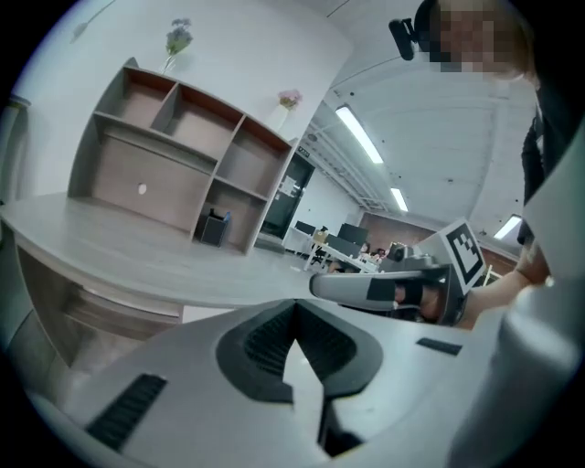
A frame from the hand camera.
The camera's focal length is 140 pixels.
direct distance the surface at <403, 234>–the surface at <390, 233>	0.30 m
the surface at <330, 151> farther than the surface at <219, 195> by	1.39 m
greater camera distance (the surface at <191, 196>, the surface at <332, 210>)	The surface at <332, 210>
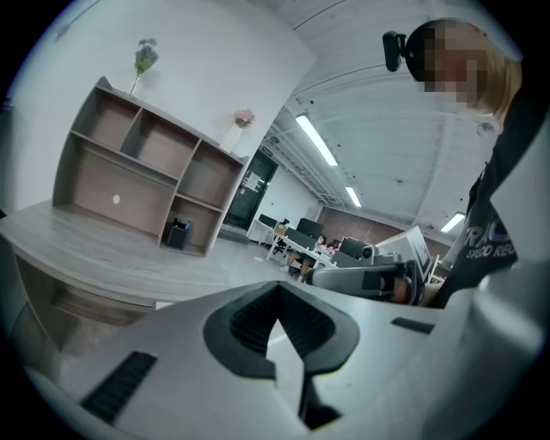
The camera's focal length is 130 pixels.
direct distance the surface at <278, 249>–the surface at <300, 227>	1.00 m
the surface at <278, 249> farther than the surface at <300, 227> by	0.80 m
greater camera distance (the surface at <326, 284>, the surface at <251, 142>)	The surface at <251, 142>
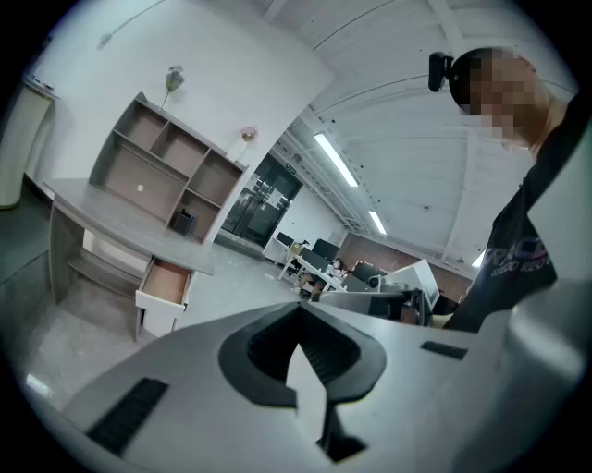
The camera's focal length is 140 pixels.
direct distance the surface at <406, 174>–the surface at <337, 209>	1.93 m
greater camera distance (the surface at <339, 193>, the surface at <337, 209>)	The surface at <337, 209>
